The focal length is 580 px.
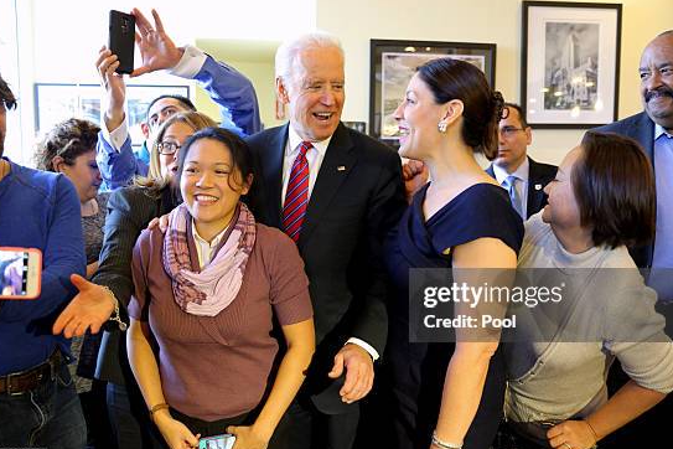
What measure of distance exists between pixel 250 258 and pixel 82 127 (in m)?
1.51

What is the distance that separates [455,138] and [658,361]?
0.75m

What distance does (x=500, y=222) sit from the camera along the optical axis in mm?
1357

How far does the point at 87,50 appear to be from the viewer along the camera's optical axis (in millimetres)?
4541

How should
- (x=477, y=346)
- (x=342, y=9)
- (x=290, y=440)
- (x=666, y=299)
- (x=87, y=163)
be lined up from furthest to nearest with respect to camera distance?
(x=342, y=9) > (x=87, y=163) > (x=666, y=299) > (x=290, y=440) > (x=477, y=346)

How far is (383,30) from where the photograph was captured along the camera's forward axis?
4.15 m

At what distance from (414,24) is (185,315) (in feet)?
10.9

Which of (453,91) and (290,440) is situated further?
(290,440)

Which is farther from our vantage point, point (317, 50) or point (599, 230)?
point (317, 50)

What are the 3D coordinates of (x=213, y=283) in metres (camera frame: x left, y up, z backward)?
(0.30, -0.15, -1.46)

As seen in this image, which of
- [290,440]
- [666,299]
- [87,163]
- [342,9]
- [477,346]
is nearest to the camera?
[477,346]

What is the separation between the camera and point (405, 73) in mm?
4165

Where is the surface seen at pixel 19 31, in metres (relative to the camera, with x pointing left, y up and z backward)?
(2.35, 1.43, -4.34)

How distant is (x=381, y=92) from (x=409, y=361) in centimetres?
291

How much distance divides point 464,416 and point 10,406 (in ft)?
3.68

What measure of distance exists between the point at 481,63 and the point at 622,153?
3.02m

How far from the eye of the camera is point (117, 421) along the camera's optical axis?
175 cm

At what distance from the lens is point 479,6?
13.8 feet

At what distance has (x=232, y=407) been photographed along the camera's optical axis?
1505 mm

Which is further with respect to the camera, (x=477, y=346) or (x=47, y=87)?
(x=47, y=87)

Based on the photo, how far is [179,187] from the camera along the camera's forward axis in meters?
1.74

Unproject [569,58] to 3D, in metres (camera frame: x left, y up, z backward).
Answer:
(-1.71, 1.21, -4.26)

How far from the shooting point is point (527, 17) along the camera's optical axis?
166 inches
